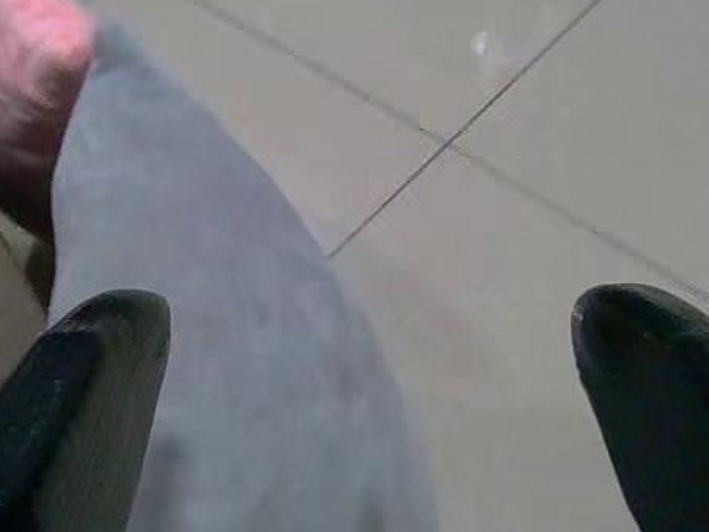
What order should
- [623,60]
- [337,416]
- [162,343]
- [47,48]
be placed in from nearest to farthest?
1. [162,343]
2. [337,416]
3. [47,48]
4. [623,60]

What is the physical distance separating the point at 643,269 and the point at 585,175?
0.412 ft

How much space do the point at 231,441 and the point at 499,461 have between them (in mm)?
396

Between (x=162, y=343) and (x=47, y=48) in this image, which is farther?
(x=47, y=48)

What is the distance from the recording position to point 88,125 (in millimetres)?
247

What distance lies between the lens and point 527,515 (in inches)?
19.96

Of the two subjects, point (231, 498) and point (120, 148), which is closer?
point (231, 498)

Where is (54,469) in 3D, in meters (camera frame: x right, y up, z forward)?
(-0.029, -0.020, 0.062)

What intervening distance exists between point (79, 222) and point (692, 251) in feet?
2.00

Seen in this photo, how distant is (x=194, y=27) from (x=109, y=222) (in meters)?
0.66

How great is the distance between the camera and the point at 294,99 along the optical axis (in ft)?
2.45

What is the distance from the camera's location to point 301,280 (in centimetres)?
22.8

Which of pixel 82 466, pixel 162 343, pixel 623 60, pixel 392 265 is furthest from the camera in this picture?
pixel 623 60

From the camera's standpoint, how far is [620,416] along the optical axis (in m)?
0.09

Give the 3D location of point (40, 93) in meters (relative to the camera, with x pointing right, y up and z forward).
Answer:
(-0.150, 0.082, 0.297)

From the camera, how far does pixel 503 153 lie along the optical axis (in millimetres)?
717

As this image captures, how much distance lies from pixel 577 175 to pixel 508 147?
0.08m

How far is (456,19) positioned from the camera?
825 mm

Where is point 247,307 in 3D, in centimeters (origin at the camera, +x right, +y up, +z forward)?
(-3.4, -1.3, 20.5)

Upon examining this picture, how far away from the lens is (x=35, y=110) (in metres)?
0.30

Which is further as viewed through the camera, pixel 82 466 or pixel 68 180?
pixel 68 180

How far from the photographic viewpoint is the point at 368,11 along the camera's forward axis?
2.713 feet

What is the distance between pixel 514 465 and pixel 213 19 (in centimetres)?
63.7
